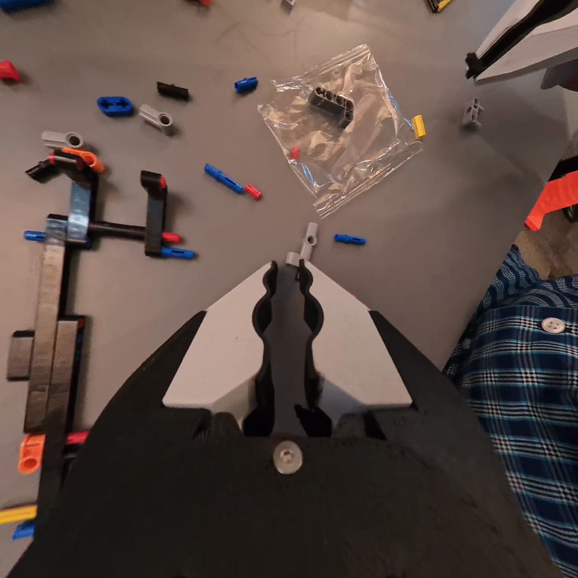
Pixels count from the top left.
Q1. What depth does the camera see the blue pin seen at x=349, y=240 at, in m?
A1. 0.174 metres.

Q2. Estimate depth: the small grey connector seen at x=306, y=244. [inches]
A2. 6.4 inches.

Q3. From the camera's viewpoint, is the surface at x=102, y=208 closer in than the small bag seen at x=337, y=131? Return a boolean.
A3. True

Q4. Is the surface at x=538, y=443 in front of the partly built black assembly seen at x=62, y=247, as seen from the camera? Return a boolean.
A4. False

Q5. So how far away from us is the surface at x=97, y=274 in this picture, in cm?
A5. 12.6 centimetres.

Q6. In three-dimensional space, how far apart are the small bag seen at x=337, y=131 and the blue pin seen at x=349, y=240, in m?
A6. 0.079 metres.

